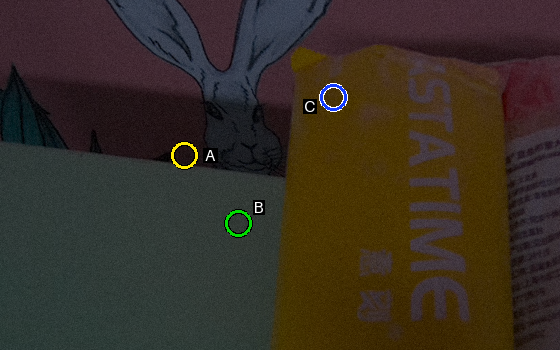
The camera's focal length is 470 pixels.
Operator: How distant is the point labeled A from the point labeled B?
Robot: Around 26.9 cm, point to point.
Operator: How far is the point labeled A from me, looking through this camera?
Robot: 44.9 cm or so.
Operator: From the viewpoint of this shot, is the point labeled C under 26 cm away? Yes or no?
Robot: yes
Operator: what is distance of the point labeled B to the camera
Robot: Maybe 19.0 cm.
